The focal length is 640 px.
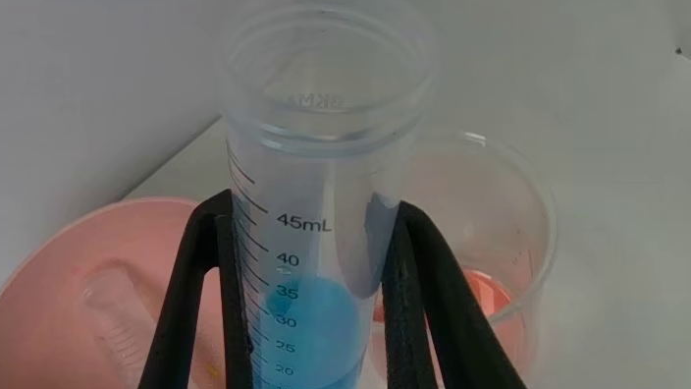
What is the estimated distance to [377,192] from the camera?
105mm

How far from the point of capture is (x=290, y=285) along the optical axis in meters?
0.114

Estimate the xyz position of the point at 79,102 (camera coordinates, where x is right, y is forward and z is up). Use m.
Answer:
(-0.145, 0.332, 0.050)

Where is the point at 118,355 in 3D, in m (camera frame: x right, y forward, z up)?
(-0.112, 0.296, -0.079)

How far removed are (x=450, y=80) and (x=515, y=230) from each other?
0.351 feet

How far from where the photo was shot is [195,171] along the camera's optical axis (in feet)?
1.284

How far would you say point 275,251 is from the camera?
0.359ft

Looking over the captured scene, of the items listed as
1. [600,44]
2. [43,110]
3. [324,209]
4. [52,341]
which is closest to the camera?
[324,209]

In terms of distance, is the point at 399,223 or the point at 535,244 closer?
the point at 399,223

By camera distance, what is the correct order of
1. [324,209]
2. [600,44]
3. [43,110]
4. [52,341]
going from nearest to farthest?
[324,209]
[52,341]
[43,110]
[600,44]

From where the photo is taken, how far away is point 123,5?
1.050 ft

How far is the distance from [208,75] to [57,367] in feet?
0.635

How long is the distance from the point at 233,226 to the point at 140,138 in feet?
0.925

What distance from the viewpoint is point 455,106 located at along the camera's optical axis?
38.2 cm

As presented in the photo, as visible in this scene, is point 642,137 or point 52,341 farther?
point 642,137

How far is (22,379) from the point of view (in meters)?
0.278

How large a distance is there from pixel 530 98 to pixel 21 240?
1.001 feet

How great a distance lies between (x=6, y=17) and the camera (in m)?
0.280

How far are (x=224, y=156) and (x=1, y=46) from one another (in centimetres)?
14.7

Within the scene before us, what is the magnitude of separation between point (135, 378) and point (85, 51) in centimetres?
17.0

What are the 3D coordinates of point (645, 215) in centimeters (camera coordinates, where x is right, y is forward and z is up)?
(14.1, 32.5, -1.1)

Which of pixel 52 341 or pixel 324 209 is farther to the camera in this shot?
pixel 52 341

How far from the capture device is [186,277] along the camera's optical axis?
0.107 metres
